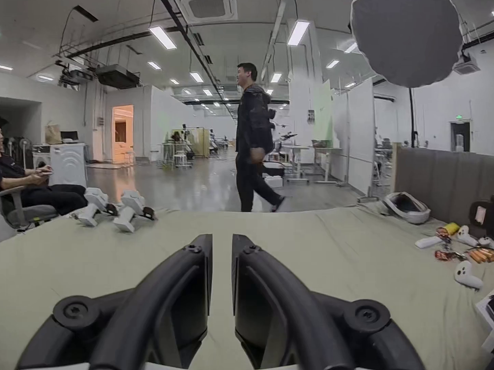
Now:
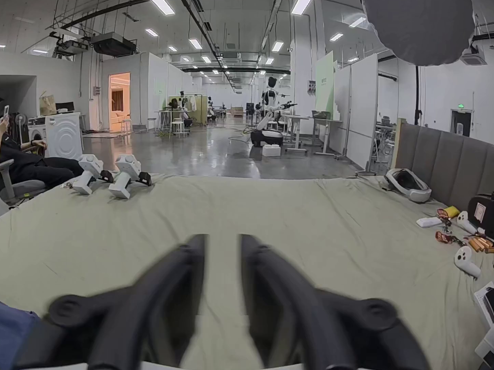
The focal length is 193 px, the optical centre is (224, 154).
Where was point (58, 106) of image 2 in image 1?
[62, 135]
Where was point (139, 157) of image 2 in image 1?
[143, 191]
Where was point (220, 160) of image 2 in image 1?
[222, 193]
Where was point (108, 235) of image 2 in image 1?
[114, 265]
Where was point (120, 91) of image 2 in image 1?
[123, 122]
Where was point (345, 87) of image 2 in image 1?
[344, 114]
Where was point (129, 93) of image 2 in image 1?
[132, 125]
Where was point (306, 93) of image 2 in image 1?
[306, 122]
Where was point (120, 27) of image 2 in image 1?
[123, 59]
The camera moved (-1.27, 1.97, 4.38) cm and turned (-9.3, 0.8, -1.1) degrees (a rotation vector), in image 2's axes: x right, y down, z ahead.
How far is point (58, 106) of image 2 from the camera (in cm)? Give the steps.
In image 1: (62, 135)
Lens distortion: too large to triangulate
Estimated depth ≈ 468.8 cm
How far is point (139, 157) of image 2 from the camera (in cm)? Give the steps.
In image 1: (143, 191)
Lens distortion: too large to triangulate
Estimated depth ≈ 348.8 cm
